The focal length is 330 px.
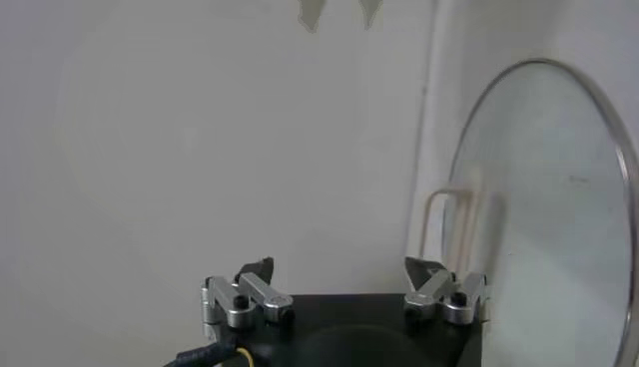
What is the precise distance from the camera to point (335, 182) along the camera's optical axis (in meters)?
0.681

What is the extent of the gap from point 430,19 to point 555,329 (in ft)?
1.819

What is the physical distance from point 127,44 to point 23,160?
1.202 ft

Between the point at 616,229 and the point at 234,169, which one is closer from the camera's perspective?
the point at 616,229

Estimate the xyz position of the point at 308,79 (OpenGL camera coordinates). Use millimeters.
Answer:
(-29, 210, -641)

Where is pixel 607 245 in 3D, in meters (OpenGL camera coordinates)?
(0.152, -0.032, -0.173)

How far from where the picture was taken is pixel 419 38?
60.4 centimetres

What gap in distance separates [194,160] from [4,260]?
0.565 metres

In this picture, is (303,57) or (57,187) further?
(57,187)

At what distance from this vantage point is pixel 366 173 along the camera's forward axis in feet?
2.197

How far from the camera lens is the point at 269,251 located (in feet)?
2.403

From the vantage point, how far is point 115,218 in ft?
2.461

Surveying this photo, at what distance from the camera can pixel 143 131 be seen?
0.696 metres

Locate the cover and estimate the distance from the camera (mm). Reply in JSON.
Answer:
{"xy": [544, 210], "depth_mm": 228}

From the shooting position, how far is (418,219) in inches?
23.73

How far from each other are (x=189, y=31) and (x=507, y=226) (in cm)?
65.0

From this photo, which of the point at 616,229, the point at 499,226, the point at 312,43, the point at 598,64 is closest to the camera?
the point at 616,229

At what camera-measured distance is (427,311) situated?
15.2cm
